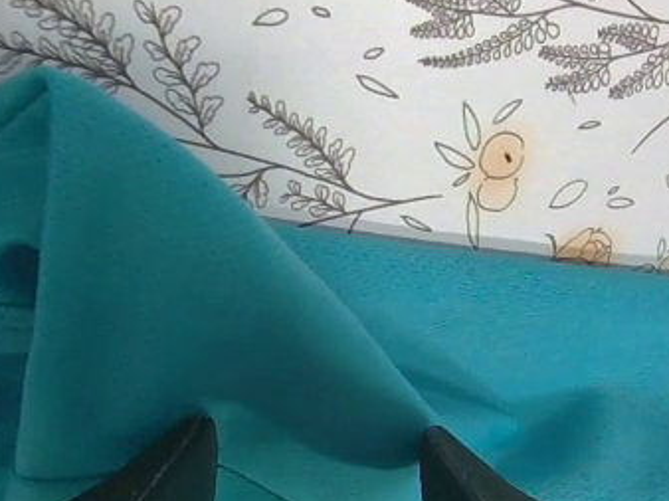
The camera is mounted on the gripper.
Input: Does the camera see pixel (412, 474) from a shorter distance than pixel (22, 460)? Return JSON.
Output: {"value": false}
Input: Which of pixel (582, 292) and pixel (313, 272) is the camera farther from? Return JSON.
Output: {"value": "pixel (582, 292)"}
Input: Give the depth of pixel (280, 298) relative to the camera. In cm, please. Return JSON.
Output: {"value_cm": 13.8}
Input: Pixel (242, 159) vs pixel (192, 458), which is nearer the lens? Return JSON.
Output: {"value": "pixel (192, 458)"}
